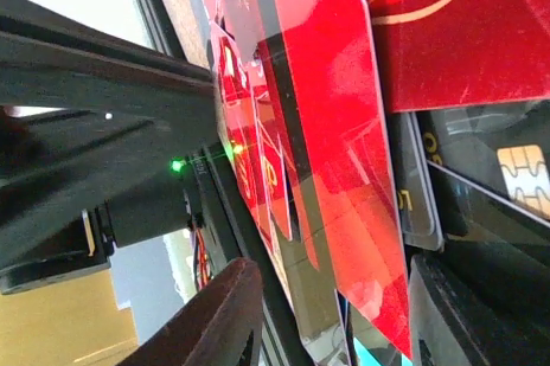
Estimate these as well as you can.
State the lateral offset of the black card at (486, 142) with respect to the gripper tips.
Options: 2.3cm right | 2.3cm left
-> 2.3cm right
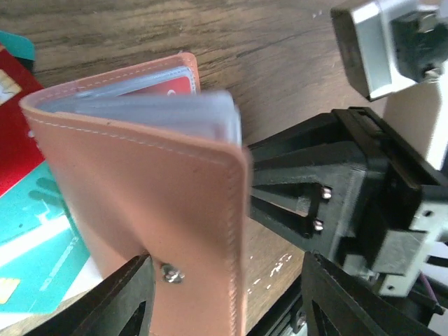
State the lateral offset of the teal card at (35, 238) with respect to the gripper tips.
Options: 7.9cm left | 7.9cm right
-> 7.9cm left
